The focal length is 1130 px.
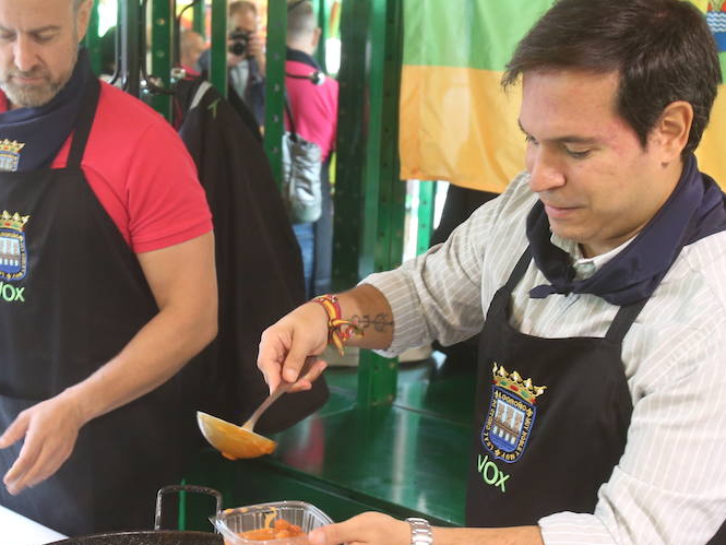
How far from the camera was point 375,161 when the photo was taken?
11.3 feet

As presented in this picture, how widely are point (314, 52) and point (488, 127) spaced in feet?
10.1

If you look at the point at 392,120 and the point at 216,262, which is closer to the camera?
the point at 216,262

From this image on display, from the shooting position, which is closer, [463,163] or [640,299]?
[640,299]

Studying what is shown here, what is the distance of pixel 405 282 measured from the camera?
6.35ft

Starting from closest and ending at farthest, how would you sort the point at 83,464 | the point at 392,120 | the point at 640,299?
1. the point at 640,299
2. the point at 83,464
3. the point at 392,120

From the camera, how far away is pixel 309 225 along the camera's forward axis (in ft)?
18.1

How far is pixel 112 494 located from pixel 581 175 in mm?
1415

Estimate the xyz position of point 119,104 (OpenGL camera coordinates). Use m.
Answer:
(-0.50, 0.35, -2.32)

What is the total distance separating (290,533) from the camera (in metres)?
1.44

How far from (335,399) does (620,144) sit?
2.38 metres

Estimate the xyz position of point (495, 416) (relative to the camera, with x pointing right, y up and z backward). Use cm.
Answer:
(20, -22, -170)

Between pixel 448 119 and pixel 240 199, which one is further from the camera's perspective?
pixel 448 119

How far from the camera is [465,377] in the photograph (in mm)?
4058

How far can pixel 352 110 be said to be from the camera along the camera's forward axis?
3.59m

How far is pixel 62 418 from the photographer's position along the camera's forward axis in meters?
1.89

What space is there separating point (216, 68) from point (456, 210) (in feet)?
3.33

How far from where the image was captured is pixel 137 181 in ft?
7.31

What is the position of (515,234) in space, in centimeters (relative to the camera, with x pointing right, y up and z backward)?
(24, 6, -180)

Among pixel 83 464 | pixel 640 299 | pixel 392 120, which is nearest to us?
pixel 640 299

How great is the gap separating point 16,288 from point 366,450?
1.23m

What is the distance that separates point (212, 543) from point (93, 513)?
935 mm

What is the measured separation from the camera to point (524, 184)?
6.09 ft
